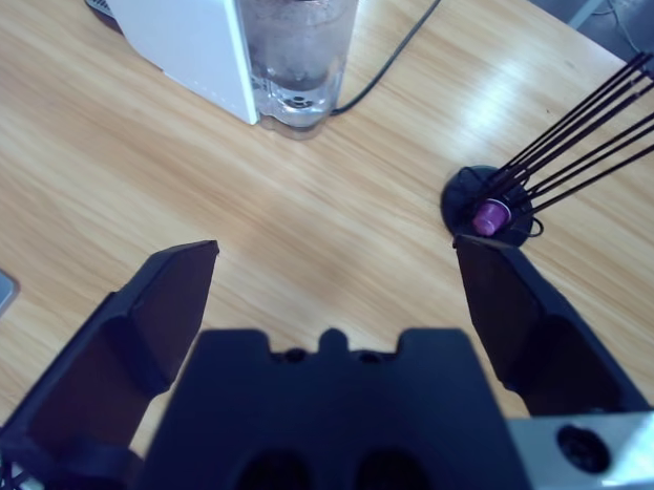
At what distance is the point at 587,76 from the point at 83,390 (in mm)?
627

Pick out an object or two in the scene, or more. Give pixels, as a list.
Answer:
- clear water tank [295, 49]

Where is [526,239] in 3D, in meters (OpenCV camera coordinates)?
(0.230, -0.006, 0.352)

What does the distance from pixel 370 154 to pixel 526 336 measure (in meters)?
0.325

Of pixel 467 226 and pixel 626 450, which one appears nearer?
pixel 626 450

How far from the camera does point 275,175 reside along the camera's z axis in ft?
1.167

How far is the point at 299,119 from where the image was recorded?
0.335 meters

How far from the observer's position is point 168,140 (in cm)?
35.6

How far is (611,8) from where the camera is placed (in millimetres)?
1563

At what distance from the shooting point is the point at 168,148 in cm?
35.3

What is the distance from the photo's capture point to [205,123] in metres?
0.365

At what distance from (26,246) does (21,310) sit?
63 millimetres

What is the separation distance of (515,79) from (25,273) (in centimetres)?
61.7

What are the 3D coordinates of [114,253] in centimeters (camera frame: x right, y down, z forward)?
(-21.2, 0.9, 31.7)

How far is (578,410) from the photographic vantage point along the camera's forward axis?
0.062 meters

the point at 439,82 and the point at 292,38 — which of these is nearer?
the point at 292,38

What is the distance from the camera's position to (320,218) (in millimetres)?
347

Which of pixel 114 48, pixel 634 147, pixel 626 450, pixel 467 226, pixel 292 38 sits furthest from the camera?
pixel 634 147
